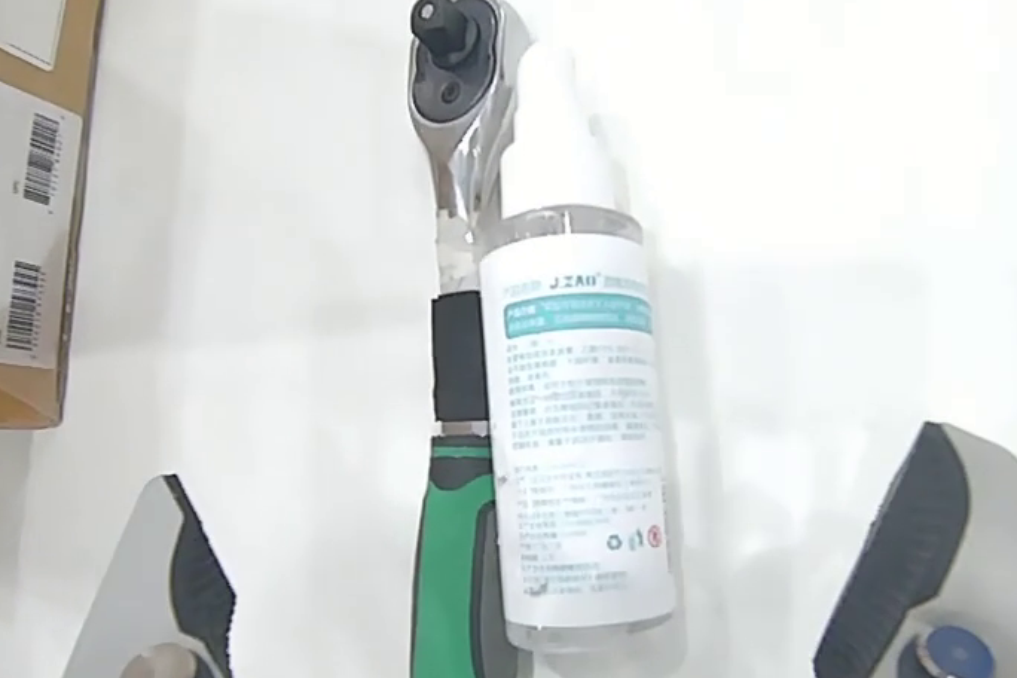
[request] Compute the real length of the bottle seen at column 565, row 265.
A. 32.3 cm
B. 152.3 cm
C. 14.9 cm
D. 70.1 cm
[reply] C
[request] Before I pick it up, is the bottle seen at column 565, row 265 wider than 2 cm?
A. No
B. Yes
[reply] B
